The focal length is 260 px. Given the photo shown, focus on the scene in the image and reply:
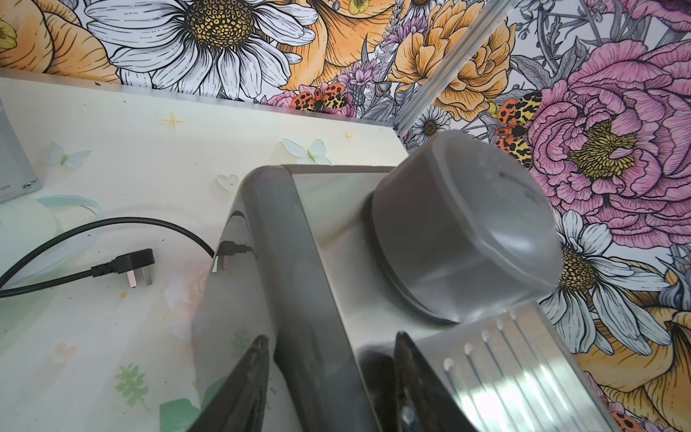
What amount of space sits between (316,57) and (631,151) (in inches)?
24.06

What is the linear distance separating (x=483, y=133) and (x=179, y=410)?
30.11 inches

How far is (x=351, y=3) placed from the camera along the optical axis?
0.48 meters

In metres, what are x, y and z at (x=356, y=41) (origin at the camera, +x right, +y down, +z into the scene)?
(0.023, -0.352, 0.551)

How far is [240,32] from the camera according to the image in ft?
1.44

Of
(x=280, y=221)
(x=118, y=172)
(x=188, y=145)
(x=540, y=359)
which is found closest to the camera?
(x=280, y=221)

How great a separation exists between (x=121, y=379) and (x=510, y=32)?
34.97 inches

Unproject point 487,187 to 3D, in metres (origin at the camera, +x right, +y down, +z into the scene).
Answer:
(0.051, -0.010, 0.097)

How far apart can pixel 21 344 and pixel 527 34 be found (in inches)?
36.37

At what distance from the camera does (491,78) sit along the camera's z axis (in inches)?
25.77

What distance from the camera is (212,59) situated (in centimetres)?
45.7

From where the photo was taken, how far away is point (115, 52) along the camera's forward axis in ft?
1.26

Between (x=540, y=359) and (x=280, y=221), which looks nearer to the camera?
(x=280, y=221)

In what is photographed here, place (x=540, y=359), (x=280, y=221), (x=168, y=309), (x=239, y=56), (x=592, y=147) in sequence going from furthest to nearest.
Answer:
1. (x=592, y=147)
2. (x=239, y=56)
3. (x=168, y=309)
4. (x=540, y=359)
5. (x=280, y=221)

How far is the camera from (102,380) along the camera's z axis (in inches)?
9.71

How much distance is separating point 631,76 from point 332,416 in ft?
2.32

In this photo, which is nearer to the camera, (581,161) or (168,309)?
(168,309)

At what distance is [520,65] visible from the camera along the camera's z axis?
1.985 feet

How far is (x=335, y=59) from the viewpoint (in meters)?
0.57

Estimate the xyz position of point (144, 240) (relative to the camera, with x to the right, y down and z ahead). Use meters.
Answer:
(-0.250, 0.028, 0.320)

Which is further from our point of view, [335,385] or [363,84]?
[363,84]

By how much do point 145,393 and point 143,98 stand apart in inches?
15.95

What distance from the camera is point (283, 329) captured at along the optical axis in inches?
3.82
